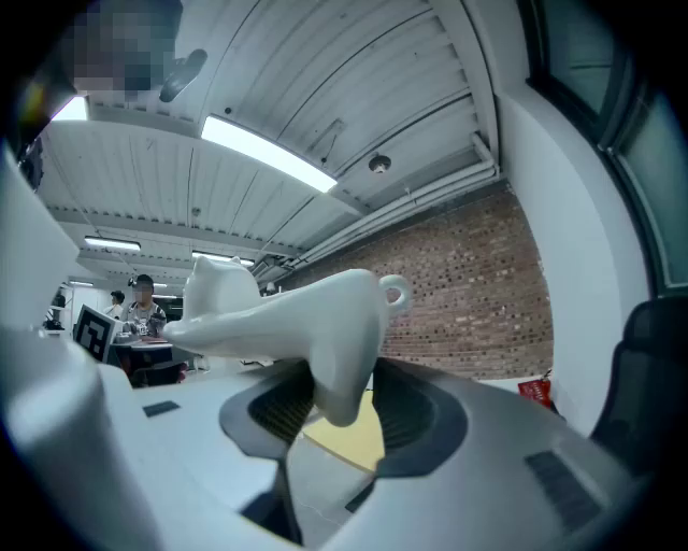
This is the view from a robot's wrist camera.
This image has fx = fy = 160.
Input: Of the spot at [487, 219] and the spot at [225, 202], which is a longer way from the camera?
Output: the spot at [225, 202]
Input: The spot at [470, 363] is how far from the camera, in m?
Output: approx. 1.41 m
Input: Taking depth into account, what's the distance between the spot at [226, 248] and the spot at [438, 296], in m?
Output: approx. 3.85 m
